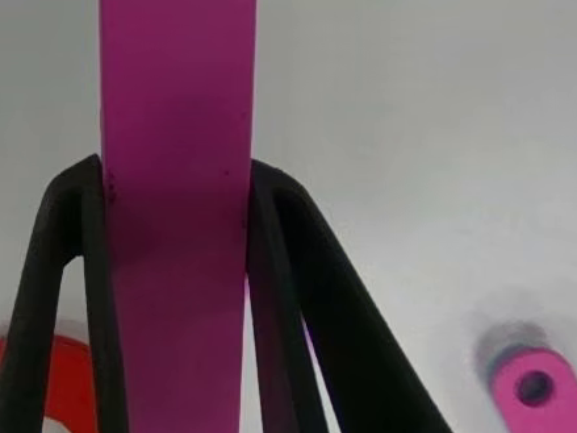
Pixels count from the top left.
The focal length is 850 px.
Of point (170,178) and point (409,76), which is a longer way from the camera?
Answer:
Point (409,76)
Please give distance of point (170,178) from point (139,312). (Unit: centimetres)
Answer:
2.2 centimetres
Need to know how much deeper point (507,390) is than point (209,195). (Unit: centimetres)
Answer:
10.0 centimetres
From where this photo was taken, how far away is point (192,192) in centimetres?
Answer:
12.2 centimetres
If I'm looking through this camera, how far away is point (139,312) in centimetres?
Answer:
12.7 centimetres
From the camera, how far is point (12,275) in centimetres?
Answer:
21.4 centimetres
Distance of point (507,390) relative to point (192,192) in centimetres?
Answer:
12.9 centimetres
